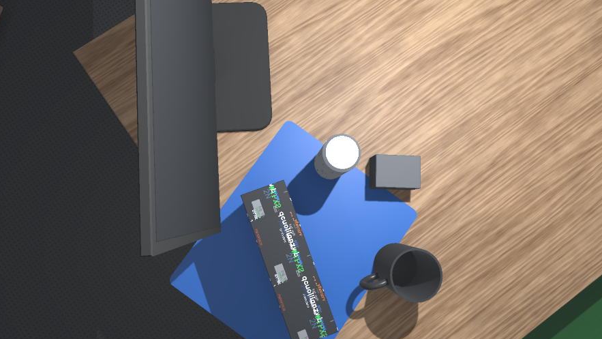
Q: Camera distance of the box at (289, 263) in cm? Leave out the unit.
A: 54.1
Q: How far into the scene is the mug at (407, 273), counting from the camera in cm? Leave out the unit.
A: 69.5
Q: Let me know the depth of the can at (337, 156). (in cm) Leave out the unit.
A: 57.6
